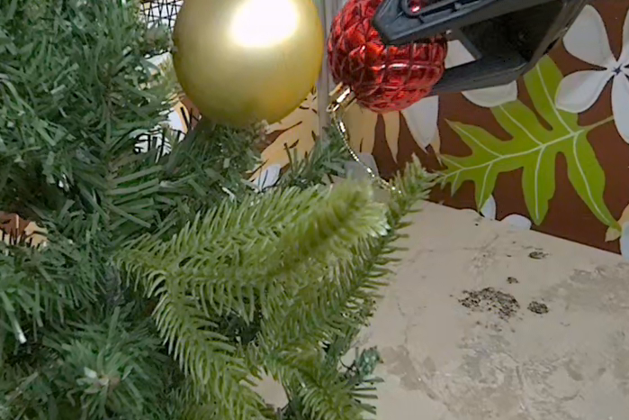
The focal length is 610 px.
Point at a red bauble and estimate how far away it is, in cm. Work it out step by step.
Position in the image: (380, 64)
Edge pixels: (339, 11), (425, 95)
Apparent span = √((425 − 339)² + (95 − 11)²) = 120 px
True span ≈ 5.4 cm
Distance = focal length × true span ÷ apparent span = 610 × 5.4 ÷ 120 = 27.4 cm
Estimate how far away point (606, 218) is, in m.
0.73
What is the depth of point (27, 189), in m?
0.24
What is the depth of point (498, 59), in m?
0.31
